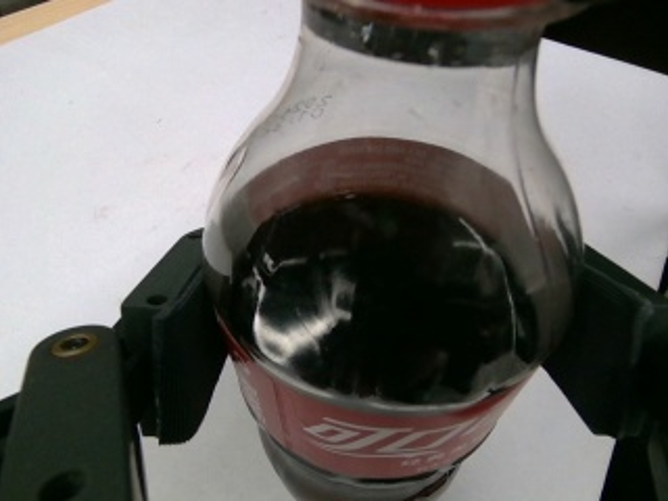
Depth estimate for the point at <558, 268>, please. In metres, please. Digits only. 0.075
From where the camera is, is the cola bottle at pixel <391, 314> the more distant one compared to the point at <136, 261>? no
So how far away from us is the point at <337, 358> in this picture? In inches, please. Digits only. 2.7
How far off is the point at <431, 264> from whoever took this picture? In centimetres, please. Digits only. 6.7
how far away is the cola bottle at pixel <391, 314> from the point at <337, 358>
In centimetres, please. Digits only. 1.1
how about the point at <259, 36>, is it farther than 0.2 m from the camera yes
